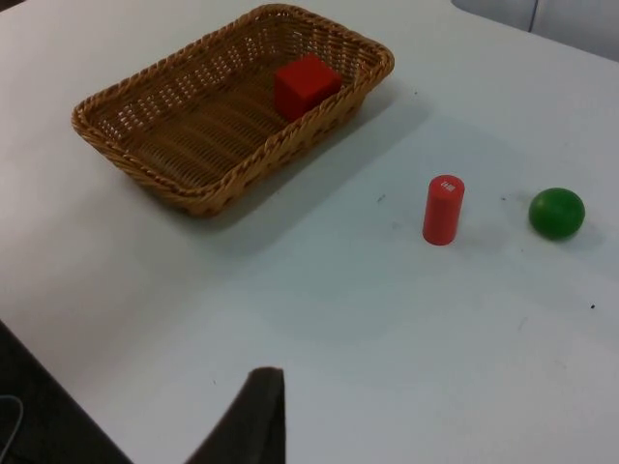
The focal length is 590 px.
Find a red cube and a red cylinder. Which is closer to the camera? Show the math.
Red cube: pixel (306, 84), depth ~ 57.7 cm
Red cylinder: pixel (442, 209), depth ~ 48.4 cm
Compare the depths: 48.4 < 57.7
Closer to the camera: red cylinder
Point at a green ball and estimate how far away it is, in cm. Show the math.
Position in the image: (557, 213)
Edges: (544, 237), (568, 189)
Span in pixels = sqrt((568 - 544)**2 + (237 - 189)**2) = 54 px
True span ~ 4.4 cm
Distance = focal length * true span / span in pixels = 590 * 4.4 / 54 = 48.1 cm
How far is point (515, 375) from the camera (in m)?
0.431
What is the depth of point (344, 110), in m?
0.605
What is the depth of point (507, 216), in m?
0.537
